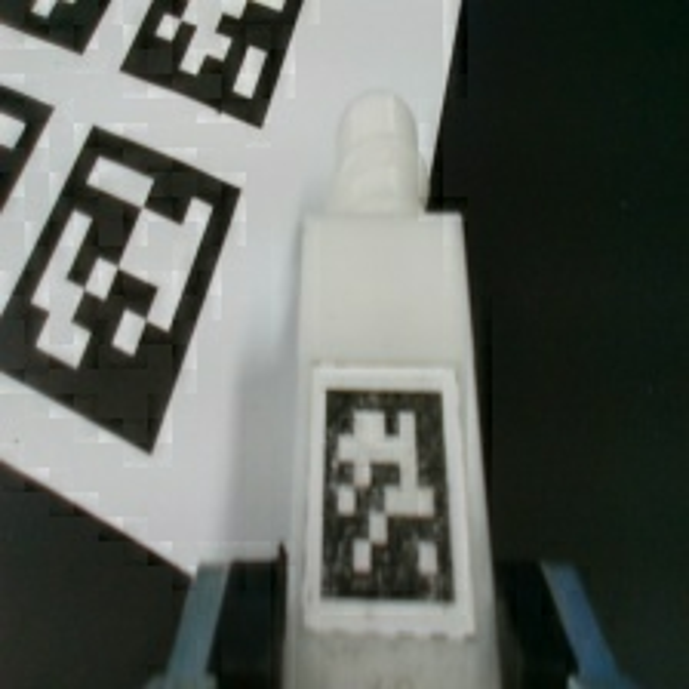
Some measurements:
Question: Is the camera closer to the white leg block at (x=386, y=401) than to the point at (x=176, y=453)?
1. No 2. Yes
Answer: 2

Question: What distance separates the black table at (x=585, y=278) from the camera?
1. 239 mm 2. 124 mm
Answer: 2

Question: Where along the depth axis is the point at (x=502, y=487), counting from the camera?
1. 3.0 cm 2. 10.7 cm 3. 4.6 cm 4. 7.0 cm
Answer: 2

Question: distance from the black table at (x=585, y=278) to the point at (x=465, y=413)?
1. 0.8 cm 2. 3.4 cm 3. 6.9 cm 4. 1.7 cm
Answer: 3

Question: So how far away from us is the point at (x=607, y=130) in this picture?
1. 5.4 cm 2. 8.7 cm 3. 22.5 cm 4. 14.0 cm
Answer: 4

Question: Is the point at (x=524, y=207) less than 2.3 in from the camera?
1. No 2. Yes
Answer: 1

